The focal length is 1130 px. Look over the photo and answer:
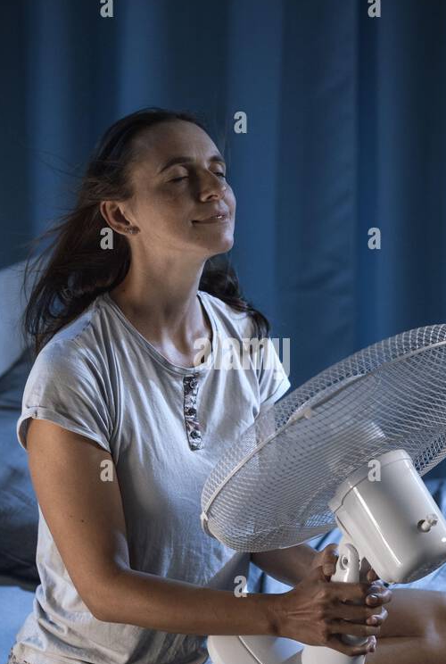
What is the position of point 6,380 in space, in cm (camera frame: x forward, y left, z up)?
(243, 47, -11)

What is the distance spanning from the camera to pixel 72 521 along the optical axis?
4.41ft

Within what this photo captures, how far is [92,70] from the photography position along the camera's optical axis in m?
2.84

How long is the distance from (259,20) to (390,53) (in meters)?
0.34

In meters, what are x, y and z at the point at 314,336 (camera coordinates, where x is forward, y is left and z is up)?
(2.87, -0.23, -0.01)

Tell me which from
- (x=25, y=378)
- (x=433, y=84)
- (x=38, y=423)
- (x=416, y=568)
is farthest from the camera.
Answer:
(x=433, y=84)

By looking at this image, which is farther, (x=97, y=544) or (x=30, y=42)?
(x=30, y=42)

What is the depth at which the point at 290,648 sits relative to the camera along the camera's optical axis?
138cm

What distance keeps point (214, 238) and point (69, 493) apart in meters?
0.39

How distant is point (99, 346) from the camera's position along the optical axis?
4.80ft

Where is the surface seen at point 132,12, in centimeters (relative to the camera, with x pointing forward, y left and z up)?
(279, 22, 77)

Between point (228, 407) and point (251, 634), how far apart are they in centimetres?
36

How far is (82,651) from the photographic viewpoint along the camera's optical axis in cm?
144

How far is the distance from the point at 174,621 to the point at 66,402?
0.97ft

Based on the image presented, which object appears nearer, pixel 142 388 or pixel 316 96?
pixel 142 388

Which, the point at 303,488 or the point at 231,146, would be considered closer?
the point at 303,488

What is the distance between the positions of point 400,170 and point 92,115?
0.79 meters

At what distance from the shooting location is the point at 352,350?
286cm

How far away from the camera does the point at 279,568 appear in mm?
1601

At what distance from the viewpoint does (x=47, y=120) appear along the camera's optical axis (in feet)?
9.24

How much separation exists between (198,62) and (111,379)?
1566 mm

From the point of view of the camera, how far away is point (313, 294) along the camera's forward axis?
2.88 meters

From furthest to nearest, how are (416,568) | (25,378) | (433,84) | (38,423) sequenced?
(433,84) > (25,378) > (38,423) > (416,568)
